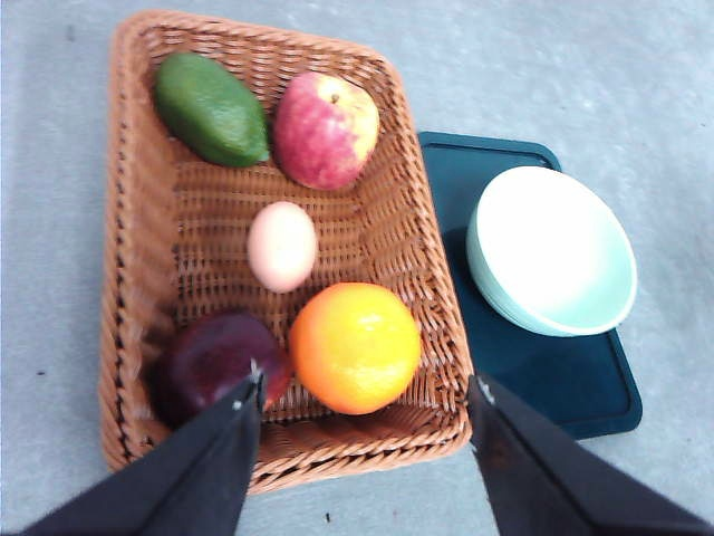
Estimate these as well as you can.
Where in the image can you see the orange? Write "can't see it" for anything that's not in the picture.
column 355, row 347
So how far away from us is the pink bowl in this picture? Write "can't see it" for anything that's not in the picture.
can't see it
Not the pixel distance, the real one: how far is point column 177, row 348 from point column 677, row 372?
~0.423m
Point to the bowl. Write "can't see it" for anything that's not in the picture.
column 552, row 251
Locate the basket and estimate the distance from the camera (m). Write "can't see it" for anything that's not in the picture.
column 140, row 223, 0.278m
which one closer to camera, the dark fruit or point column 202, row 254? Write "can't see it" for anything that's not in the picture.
the dark fruit
